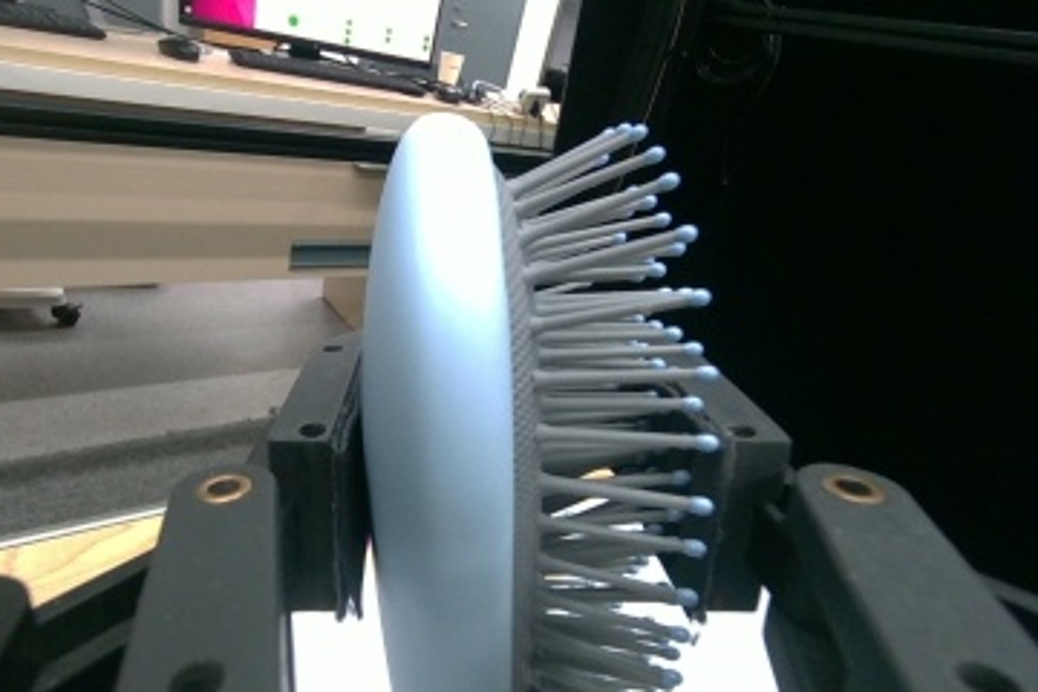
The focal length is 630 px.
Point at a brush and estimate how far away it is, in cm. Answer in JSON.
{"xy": [523, 382], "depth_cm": 7.4}
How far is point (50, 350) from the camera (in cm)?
153.4
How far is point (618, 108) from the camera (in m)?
1.26
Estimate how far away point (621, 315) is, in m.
0.09
